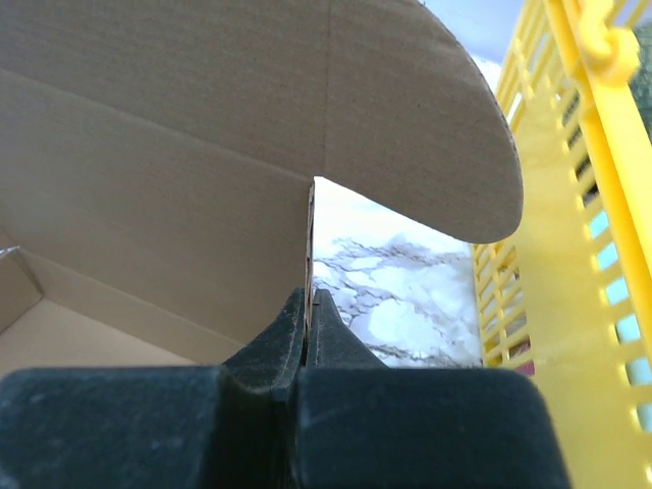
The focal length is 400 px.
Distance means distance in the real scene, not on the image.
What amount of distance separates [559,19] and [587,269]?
0.123m

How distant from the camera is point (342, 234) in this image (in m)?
0.388

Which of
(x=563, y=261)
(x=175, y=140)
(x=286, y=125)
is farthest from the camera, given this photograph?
(x=563, y=261)

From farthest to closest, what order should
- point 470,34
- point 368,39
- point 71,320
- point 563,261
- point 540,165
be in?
1. point 470,34
2. point 71,320
3. point 540,165
4. point 563,261
5. point 368,39

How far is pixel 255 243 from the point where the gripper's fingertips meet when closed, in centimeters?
3.7

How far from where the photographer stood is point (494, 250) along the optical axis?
0.307 m

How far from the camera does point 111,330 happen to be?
33.6cm

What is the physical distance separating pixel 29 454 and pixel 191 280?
0.201 metres

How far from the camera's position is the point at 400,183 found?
0.383 ft

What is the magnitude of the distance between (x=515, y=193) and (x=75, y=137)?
6.49 inches

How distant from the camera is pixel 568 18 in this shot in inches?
7.13

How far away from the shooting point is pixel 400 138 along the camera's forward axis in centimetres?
10.5

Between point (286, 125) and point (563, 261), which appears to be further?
point (563, 261)

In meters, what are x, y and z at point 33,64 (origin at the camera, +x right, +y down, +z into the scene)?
(-0.101, -0.062, 0.136)

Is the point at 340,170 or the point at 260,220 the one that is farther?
the point at 260,220

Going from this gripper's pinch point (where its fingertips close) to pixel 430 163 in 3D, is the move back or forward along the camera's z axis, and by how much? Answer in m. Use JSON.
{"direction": "back", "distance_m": 0.041}

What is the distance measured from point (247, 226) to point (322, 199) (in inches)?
9.85

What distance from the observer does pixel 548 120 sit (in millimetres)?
218

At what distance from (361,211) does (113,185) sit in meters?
0.257

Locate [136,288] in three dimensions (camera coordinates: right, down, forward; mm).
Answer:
(-129, 28, 266)

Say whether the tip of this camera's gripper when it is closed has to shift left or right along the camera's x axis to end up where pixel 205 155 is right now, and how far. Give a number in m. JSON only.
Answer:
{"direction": "left", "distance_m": 0.037}

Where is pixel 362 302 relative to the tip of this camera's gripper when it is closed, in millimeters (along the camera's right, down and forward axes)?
(36, 30, 209)

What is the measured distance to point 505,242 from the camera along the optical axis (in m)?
0.282

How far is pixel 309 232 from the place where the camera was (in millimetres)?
137

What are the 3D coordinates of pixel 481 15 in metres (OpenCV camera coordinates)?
(0.185, -0.280, 0.480)

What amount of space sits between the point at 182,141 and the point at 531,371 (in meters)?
0.224

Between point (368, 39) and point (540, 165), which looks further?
point (540, 165)
